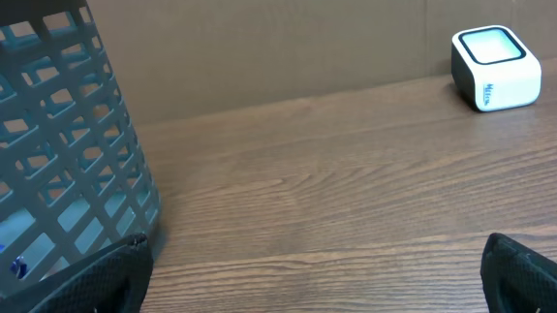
Question: Swinging the camera right or left would put the scanner farther from the centre of view. Which is it?
Answer: left

Question: If the camera had to dodge the scanner, which way should it dodge, right or left?
Answer: left

